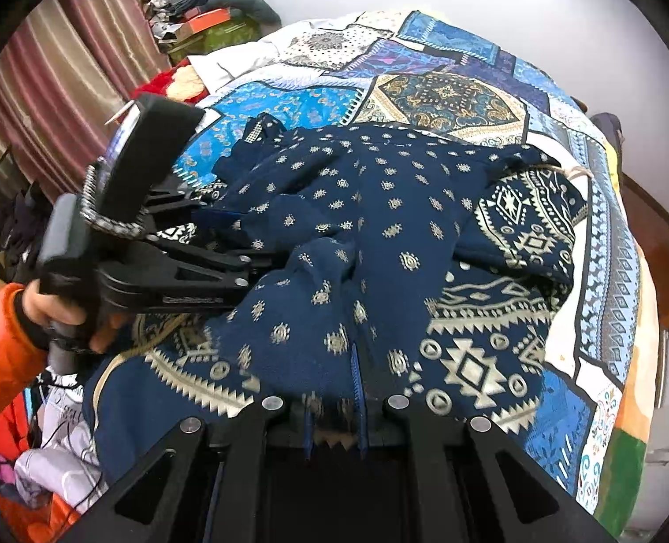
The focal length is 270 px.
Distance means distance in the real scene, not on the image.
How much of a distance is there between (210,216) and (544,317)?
272mm

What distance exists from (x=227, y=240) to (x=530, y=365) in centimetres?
23.7

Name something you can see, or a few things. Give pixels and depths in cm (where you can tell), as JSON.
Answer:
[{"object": "garment", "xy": [398, 202], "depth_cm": 18.5}, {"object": "red plush toy", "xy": [169, 81], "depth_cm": 46.6}, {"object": "bed cover", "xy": [455, 92], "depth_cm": 29.5}, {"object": "floor", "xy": [657, 269]}, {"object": "orange sleeve", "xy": [11, 343]}]

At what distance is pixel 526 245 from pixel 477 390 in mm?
125

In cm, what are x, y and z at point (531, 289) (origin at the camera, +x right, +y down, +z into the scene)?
(15.1, 1.2, 16.7)

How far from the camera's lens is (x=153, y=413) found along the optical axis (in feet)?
0.358

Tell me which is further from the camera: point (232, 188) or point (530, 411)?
point (232, 188)

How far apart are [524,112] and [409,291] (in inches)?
13.81

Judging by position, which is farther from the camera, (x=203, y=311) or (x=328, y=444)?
(x=203, y=311)

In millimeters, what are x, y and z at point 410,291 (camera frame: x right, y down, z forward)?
(42, 11, 145)

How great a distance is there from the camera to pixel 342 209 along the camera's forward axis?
0.221 meters

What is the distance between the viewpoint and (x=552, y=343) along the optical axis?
0.468 feet

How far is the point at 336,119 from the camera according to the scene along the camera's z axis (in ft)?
1.221

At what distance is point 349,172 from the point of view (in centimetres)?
24.0

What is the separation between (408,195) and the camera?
0.189 m

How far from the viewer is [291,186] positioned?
237 mm

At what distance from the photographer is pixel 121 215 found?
0.322ft

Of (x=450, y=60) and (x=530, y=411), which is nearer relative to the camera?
(x=530, y=411)
